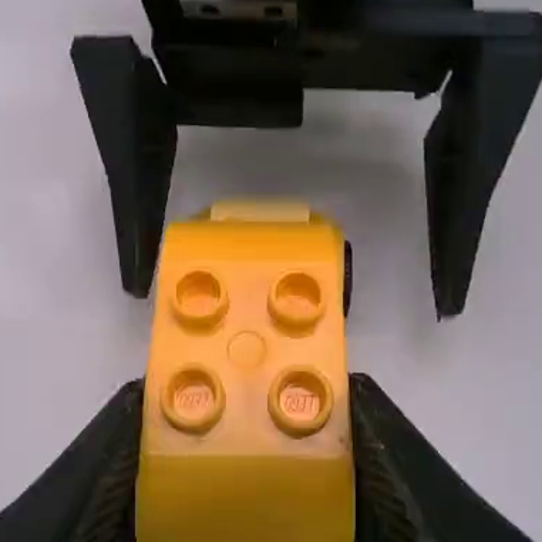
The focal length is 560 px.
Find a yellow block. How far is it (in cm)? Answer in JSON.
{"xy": [248, 478], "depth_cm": 7.9}
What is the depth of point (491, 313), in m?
0.196
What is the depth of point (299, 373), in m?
0.084
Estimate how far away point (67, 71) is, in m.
0.288
